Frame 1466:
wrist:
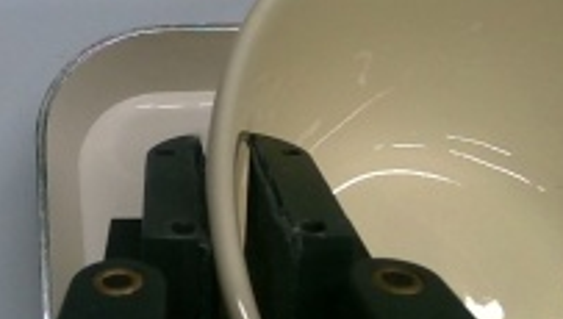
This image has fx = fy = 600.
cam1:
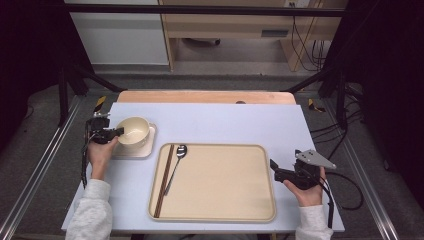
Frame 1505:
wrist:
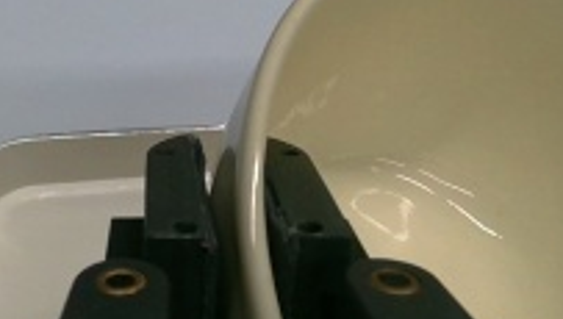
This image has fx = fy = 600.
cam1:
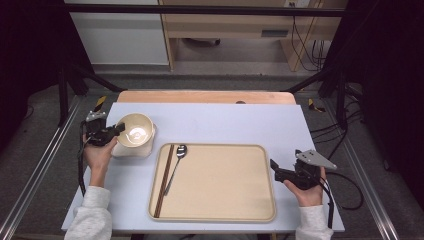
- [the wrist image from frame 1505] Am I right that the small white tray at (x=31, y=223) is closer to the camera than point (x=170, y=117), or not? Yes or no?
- Yes.
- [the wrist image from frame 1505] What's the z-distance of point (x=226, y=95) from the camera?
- Approx. 24.9 cm.
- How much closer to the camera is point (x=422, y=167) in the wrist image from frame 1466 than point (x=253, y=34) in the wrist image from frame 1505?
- 12.7 cm.
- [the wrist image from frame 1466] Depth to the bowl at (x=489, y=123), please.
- Approx. 14.6 cm.
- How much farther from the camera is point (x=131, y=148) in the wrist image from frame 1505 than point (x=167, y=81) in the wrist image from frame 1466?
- 5.0 cm.
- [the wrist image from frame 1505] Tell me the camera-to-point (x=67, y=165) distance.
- Approx. 19.3 cm.
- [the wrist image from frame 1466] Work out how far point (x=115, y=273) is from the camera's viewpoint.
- Approx. 6.8 cm.
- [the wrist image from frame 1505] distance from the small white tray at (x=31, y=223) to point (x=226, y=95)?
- Approx. 9.9 cm.
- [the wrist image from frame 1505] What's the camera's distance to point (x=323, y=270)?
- Approx. 7.8 cm.
